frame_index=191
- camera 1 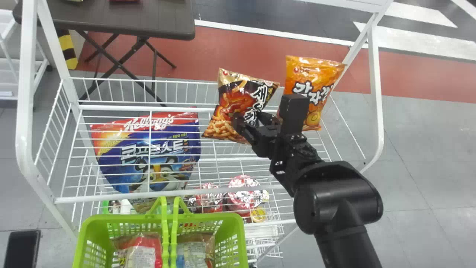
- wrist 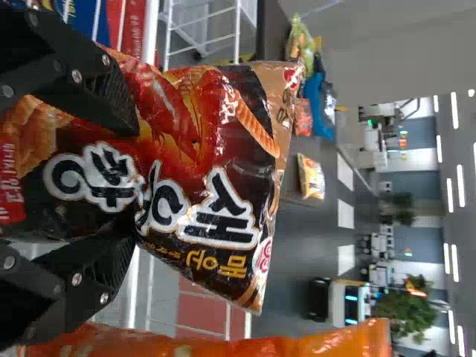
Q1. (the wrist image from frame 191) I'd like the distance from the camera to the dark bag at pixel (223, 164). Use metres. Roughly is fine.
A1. 0.15 m

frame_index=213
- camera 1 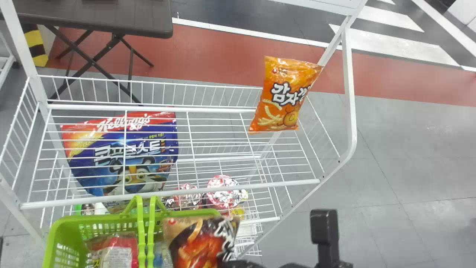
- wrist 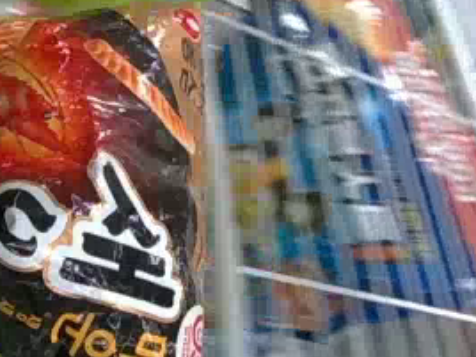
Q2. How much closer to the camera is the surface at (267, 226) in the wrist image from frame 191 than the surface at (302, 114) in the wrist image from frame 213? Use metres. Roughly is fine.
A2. 0.36 m

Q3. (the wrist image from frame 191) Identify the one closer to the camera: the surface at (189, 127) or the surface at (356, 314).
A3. The surface at (189, 127)

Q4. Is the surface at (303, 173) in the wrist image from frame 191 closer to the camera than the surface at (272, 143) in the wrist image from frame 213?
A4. No

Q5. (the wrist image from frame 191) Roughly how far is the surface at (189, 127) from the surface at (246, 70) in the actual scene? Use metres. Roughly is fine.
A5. 0.05 m

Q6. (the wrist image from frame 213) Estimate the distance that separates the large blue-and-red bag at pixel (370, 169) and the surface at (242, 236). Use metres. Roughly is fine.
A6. 0.10 m

